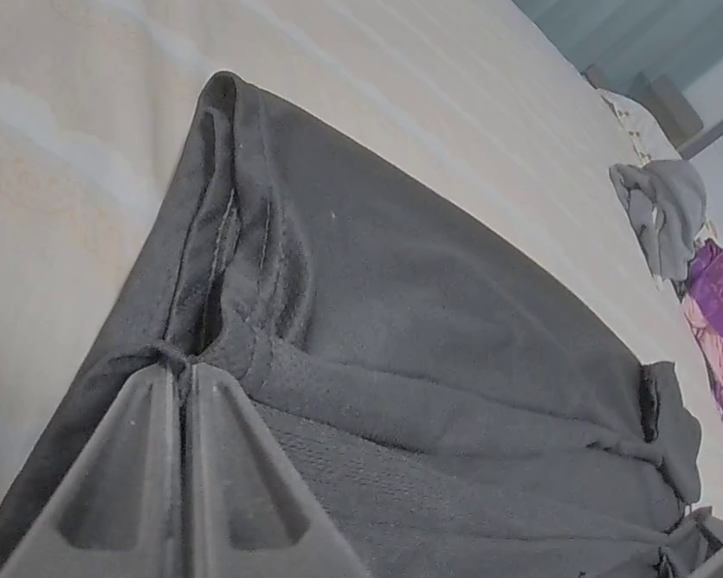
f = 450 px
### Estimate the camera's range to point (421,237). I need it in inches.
Around 8.2 in

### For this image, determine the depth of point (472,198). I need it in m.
Around 0.295 m

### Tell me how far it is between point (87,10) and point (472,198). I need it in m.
Around 0.246 m

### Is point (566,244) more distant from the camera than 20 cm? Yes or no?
Yes

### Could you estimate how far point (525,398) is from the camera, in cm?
Around 22.9 cm

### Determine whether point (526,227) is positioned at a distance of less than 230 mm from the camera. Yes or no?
No

